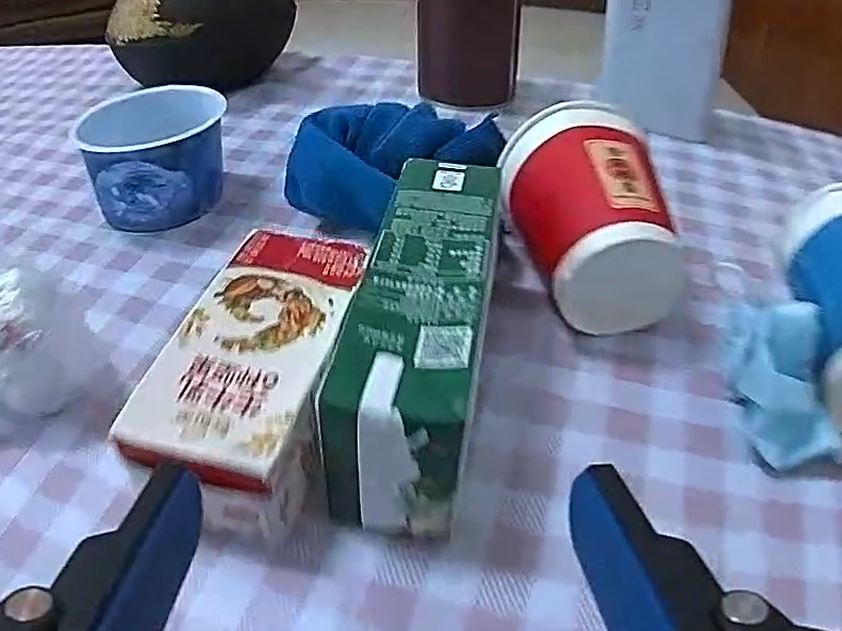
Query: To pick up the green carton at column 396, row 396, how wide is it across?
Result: 3.7 centimetres
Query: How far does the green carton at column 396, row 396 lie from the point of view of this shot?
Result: 15.6 centimetres
